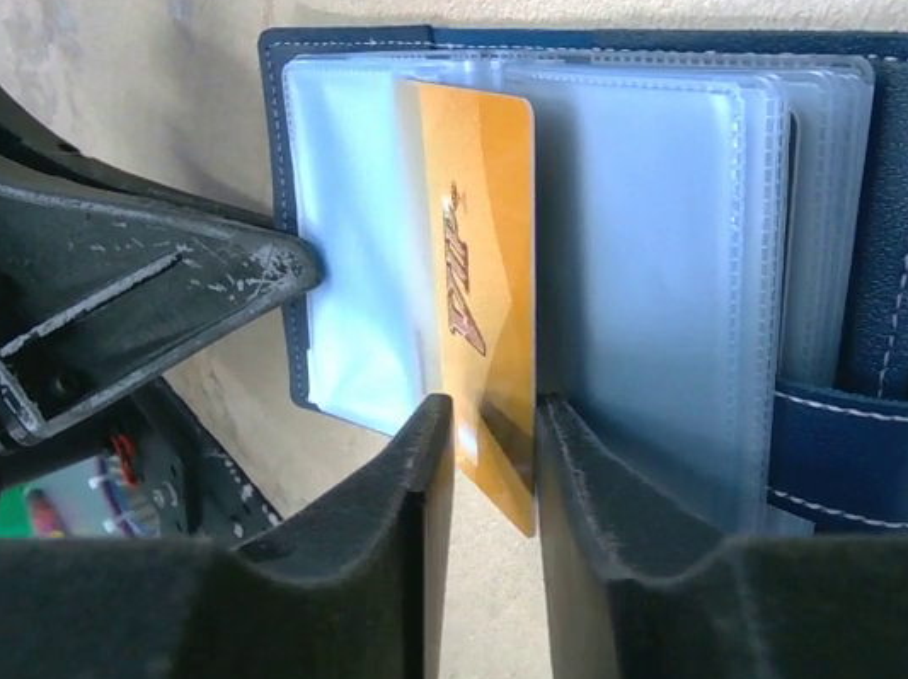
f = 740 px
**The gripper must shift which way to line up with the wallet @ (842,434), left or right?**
For the wallet @ (842,434), it's right.

